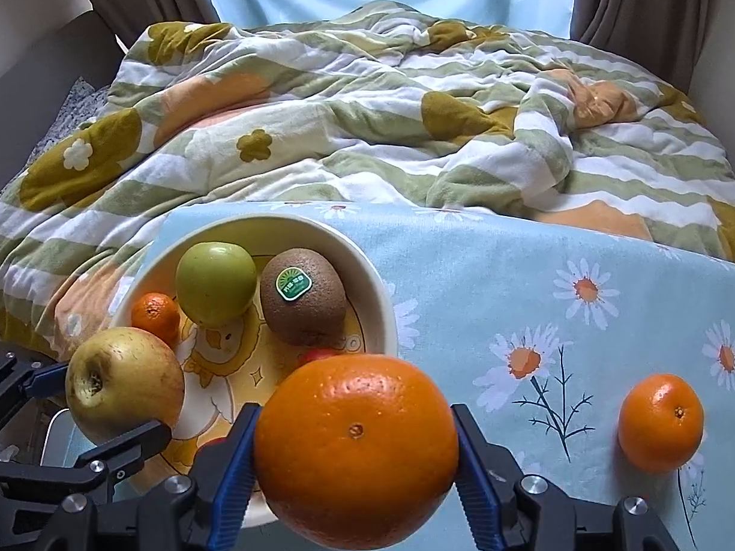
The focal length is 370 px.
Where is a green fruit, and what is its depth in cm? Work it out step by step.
Location: (216, 276)
Endpoints: (216, 242), (216, 327)
Size in the image = 327 − 242 = 85 px
Actual size ≈ 5.2 cm
Depth = focal length × actual size ÷ size in the image = 370 × 5.2 ÷ 85 = 22.6 cm
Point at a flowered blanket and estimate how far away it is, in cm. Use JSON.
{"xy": [383, 102], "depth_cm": 56.6}
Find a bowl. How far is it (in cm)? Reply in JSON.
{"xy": [233, 365], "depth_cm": 22.8}
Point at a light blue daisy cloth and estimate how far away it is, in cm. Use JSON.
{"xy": [496, 301], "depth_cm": 22.7}
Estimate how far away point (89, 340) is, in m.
0.159
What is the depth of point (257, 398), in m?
0.215
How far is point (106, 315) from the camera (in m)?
0.519
